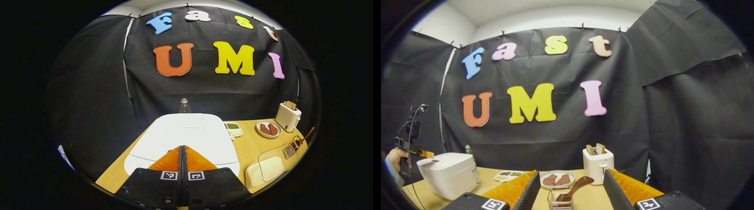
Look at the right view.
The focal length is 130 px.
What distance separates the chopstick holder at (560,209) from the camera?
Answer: 28.6 cm
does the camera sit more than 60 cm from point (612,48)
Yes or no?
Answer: yes
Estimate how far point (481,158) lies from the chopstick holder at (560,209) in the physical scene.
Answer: 81.8 cm
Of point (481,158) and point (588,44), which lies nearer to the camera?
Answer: point (481,158)
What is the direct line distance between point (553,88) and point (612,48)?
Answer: 71.4 cm
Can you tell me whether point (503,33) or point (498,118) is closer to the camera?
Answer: point (498,118)
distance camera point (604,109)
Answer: 94.4 cm
